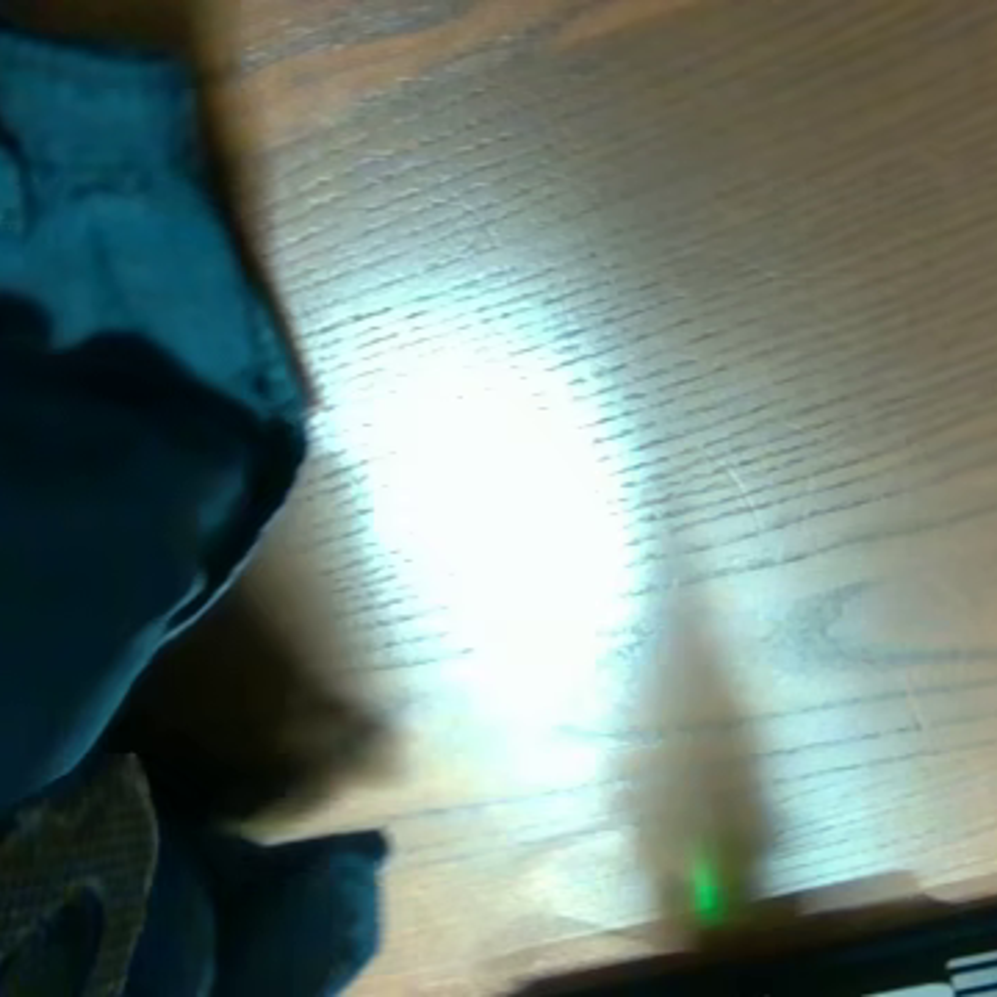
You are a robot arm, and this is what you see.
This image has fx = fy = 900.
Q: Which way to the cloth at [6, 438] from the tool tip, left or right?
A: Left
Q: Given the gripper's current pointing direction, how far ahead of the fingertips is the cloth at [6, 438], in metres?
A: 0.152 m
